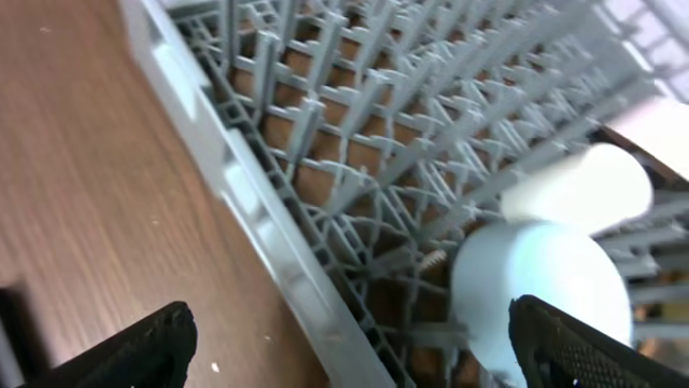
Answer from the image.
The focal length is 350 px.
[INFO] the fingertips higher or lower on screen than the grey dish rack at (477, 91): lower
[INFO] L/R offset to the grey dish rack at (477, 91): 13 centimeters to the right
